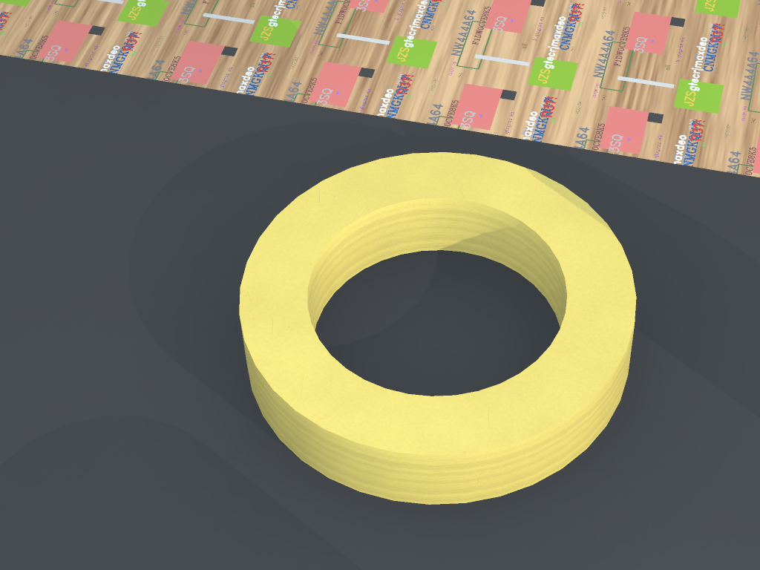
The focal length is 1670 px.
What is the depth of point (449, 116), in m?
1.701
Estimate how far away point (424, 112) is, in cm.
170.6
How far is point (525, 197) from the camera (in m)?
0.512
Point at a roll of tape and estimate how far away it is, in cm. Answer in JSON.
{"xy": [440, 430], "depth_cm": 45.6}
